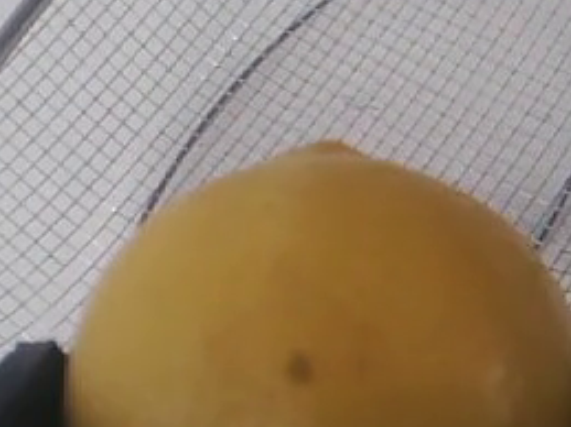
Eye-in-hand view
Prompt: Which is nearer to us in this shot, point (181, 135) or point (345, 252)? Format: JSON
Response: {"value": "point (345, 252)"}

Prompt: Estimate the real-world distance between point (481, 320) and point (181, 135). (in centimetres) Format: JSON
Response: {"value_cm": 29.4}

Prompt: Check whether the distance from the camera to point (109, 56) exceeds 57 cm. Format: JSON
Response: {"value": false}

Prompt: Depth-wise, which is further back, point (415, 210) or point (65, 23)? Format: JSON
Response: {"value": "point (65, 23)"}

Prompt: How far is point (345, 252) located from point (65, 23)? (in centimetres) Format: JSON
Response: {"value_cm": 28.9}

Prompt: is point (481, 320) more distant from the lens than point (153, 75)
Format: JSON
Response: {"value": false}

Prompt: how far is point (415, 210) from point (153, 75) in real life
(in centimetres) Format: JSON
Response: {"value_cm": 29.2}

